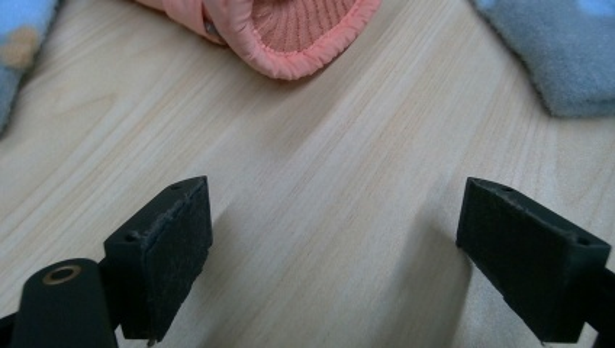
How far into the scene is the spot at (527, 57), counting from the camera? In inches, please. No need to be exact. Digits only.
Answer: 5
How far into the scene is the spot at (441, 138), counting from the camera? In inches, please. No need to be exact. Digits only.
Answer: 5
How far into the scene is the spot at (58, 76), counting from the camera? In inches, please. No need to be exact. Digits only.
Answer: 5
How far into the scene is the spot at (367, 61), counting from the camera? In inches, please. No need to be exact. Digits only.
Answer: 5
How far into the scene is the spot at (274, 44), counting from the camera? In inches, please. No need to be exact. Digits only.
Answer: 5
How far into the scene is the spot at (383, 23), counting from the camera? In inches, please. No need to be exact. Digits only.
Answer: 6
